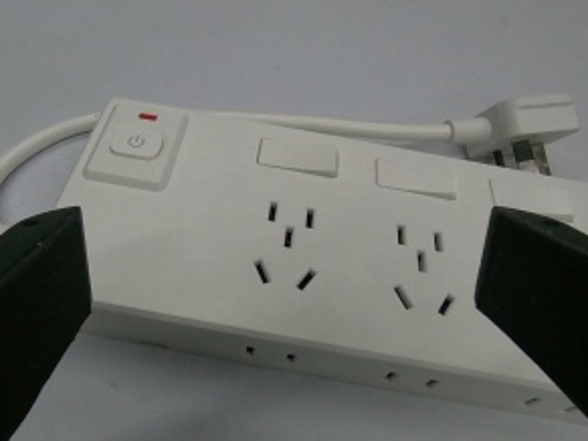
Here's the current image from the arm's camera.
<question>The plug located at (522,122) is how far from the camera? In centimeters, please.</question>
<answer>19.0cm</answer>
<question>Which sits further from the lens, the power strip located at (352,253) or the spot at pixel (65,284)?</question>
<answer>the power strip located at (352,253)</answer>
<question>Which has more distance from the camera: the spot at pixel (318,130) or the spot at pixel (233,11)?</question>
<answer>the spot at pixel (233,11)</answer>
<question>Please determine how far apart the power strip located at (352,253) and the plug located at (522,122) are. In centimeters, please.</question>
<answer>10.1cm</answer>
